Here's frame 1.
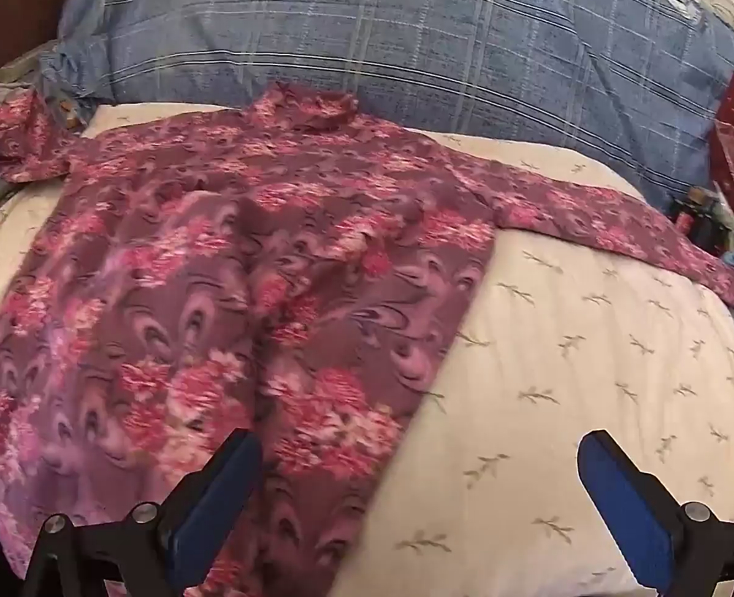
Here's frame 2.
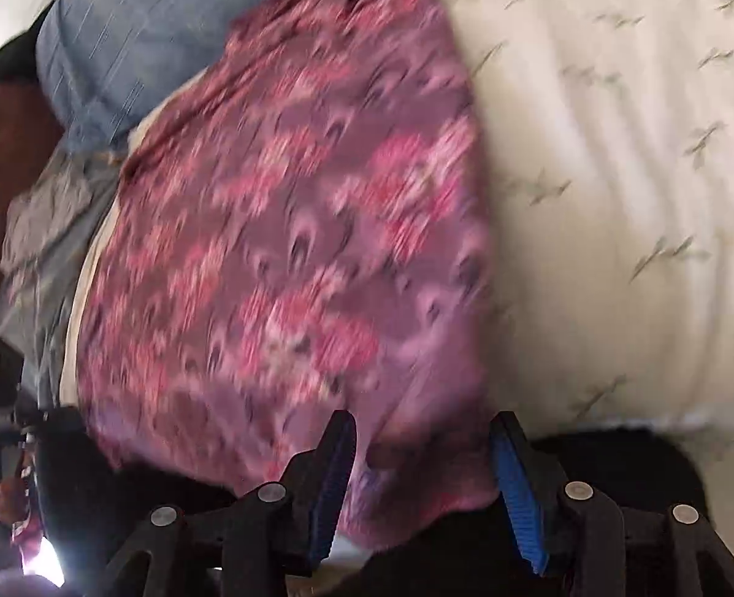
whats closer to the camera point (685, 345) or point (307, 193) Point (685, 345).
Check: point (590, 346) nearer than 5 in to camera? Yep.
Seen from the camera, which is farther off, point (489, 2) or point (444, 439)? Point (489, 2).
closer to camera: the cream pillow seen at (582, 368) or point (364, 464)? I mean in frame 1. Point (364, 464).
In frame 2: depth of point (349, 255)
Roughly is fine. 5 in.
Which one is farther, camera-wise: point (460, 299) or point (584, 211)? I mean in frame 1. Point (584, 211).
